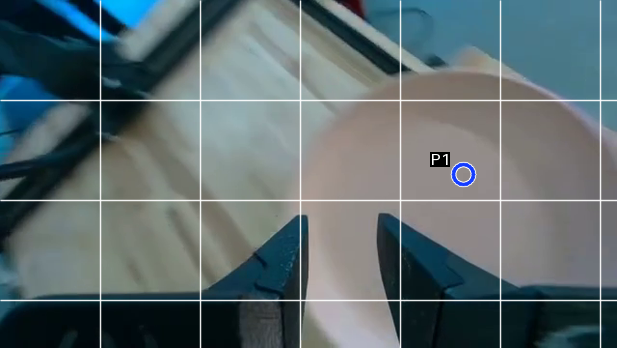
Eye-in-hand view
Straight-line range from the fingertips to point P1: 0.152 metres.
